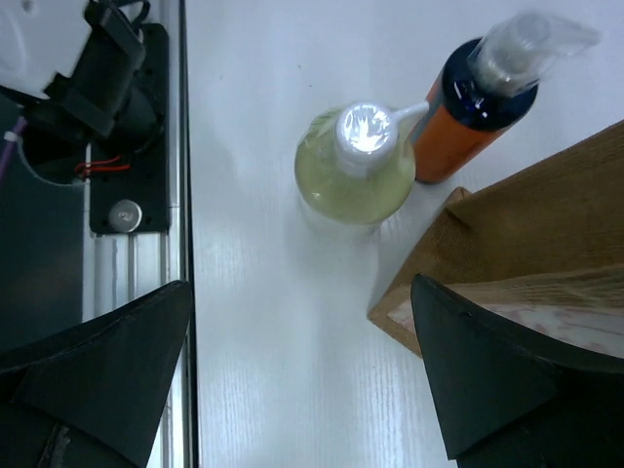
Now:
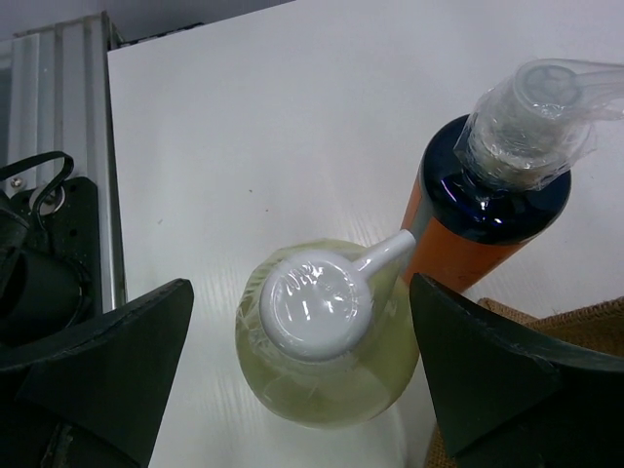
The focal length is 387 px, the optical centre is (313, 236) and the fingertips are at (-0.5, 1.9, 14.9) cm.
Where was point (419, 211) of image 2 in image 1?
[434, 98]
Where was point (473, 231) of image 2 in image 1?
[466, 119]
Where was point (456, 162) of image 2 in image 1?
[466, 69]
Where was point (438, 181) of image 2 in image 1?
[451, 82]
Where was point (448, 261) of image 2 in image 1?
[445, 141]
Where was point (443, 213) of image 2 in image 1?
[449, 103]
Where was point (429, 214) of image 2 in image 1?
[440, 102]
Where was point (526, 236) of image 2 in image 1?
[500, 127]
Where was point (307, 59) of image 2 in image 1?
out of view
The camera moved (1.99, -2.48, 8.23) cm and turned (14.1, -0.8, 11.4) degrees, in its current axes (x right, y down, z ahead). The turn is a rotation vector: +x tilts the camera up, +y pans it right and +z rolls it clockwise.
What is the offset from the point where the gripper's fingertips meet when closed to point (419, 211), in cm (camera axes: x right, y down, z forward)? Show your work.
In image 1: (434, 98)
Lens distortion: small
Corrected for the turn = (434, 98) rotated by (-14.1, 0.8, -11.4) degrees = (414, 178)
Shift in y = 178 - 211 = -33 px
Pixels from centre = 178 - 236 = -58 px
Depth = (focal length * move down - pixels from centre * move ahead) / shift = (387 * (-2.48) - (-58) * 8.23) / (-33) = (-959.76 - (-477.34)) / (-33) = -482.42 / (-33) = 14.6 cm
Right of the camera = (x - centre x) * depth / focal length = (419 - 313) * 14.6 / 387 = 4.0 cm
Down from the camera = (y - centre y) * depth / focal length = (211 - 236) * 14.6 / 387 = -0.9 cm
Offset = (right, down, depth) - fingertips = (4.0, -0.9, 14.6) - (-0.5, 1.9, 14.9) = (4.5, -2.8, -0.3) cm
Would the fingertips close on that exact spot? no
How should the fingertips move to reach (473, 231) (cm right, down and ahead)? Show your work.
In image 1: (466, 119)
Lens distortion: small
Corrected for the turn = (466, 119) rotated by (-14.1, 0.8, -11.4) degrees = (449, 190)
Shift in y = 190 - 231 = -41 px
Pixels from centre = 190 - 236 = -46 px
Depth = (focal length * move down - pixels from centre * move ahead) / shift = (387 * (-2.48) - (-46) * 8.23) / (-41) = (-959.76 - (-378.58)) / (-41) = -581.18 / (-41) = 14.2 cm
Right of the camera = (x - centre x) * depth / focal length = (473 - 313) * 14.2 / 387 = 5.9 cm
Down from the camera = (y - centre y) * depth / focal length = (231 - 236) * 14.2 / 387 = -0.2 cm
Offset = (right, down, depth) - fingertips = (5.9, -0.2, 14.2) - (-0.5, 1.9, 14.9) = (6.4, -2.1, -0.7) cm
Would the fingertips close on that exact spot? no
